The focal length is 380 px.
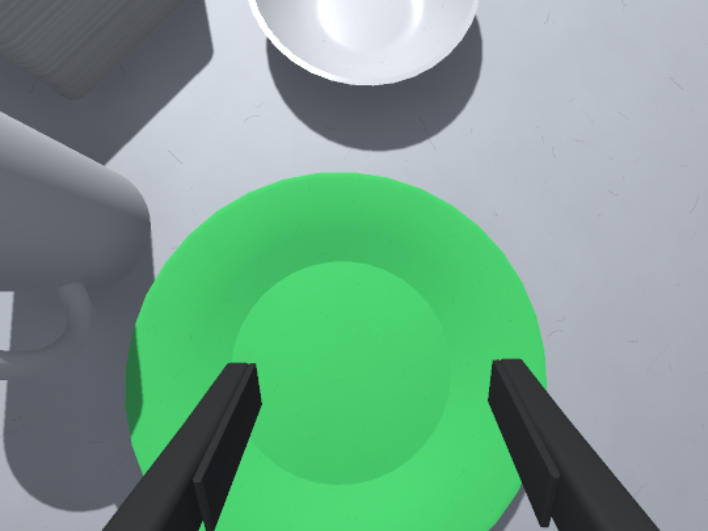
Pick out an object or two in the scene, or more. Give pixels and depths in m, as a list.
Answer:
- mug [33,231]: 0.141 m
- bowl [363,11]: 0.221 m
- plate [341,375]: 0.205 m

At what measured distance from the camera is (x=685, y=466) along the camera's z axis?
8.11 inches

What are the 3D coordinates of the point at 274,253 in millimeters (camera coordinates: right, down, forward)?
(-42, -6, 205)

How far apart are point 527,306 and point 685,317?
0.105 meters

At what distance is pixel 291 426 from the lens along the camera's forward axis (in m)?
0.203

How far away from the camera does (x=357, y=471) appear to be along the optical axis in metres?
0.201

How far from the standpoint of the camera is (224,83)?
0.221 meters

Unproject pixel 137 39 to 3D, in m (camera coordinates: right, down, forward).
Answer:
(-0.121, -0.125, 0.219)

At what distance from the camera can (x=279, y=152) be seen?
0.219 metres

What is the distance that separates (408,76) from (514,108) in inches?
2.89

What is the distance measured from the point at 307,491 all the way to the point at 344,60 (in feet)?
0.769

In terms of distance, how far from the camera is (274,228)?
20.1 centimetres

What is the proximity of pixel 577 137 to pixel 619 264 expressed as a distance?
0.078m

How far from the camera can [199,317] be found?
199 mm

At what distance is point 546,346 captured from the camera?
0.211m
